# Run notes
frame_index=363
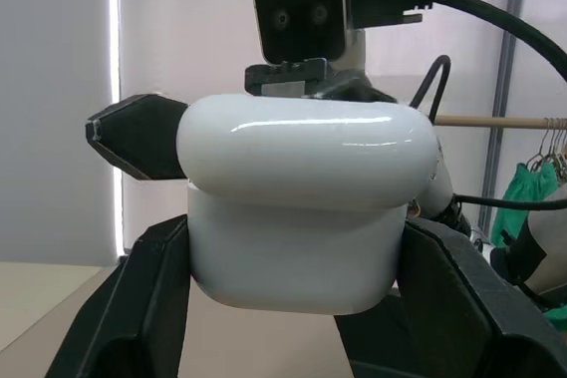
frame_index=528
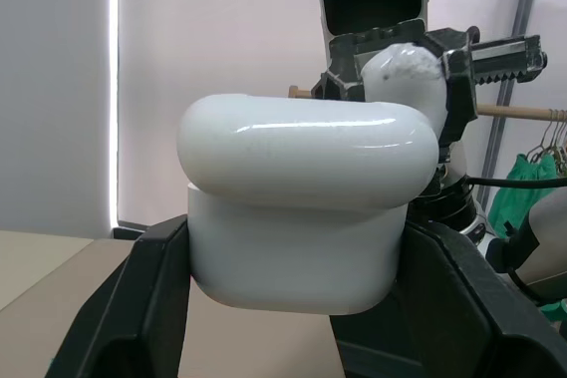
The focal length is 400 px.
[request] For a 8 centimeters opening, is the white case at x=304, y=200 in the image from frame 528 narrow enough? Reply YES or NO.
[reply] YES
